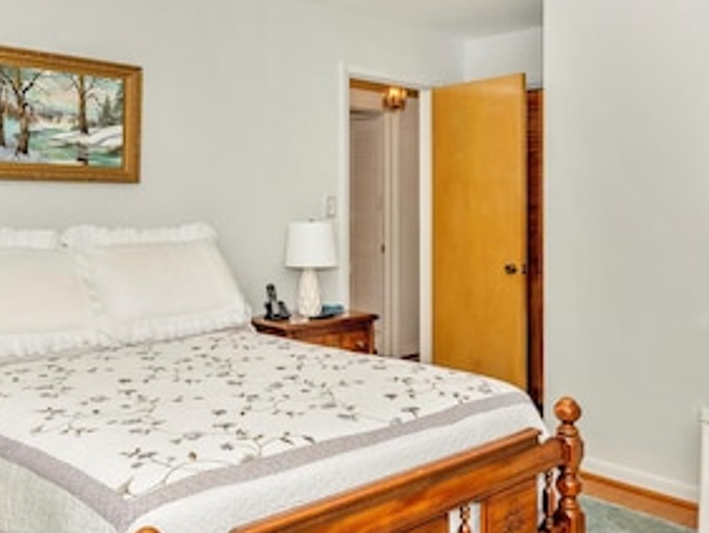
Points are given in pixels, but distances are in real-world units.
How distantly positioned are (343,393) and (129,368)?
82 centimetres

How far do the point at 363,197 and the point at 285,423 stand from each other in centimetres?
429

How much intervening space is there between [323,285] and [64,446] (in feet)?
9.14

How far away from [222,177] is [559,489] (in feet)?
7.81

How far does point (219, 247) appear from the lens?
13.7 ft

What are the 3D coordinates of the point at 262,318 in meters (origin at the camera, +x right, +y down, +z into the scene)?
(-0.48, 0.26, 4.19)

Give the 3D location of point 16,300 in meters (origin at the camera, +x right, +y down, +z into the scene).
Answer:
(-1.28, 0.12, 3.01)

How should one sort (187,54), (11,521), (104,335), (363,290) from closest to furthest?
(11,521), (104,335), (187,54), (363,290)

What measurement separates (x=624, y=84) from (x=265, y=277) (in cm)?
210

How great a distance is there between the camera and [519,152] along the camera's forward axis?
4530mm

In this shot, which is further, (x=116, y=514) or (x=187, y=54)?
(x=187, y=54)

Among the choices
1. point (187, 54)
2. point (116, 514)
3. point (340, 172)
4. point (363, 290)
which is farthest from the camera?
point (363, 290)

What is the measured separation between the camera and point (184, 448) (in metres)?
1.92

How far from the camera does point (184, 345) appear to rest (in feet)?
10.7

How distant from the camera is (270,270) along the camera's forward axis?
4.41 metres

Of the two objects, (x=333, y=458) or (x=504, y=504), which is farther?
(x=504, y=504)

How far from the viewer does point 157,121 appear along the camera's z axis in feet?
12.7

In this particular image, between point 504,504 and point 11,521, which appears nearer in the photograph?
point 11,521

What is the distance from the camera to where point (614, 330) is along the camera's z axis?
3.87 metres

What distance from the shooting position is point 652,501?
144 inches

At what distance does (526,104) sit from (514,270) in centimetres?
98

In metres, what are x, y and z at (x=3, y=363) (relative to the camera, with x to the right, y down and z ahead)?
(-1.24, 0.34, 2.83)

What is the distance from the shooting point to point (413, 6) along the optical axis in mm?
4622
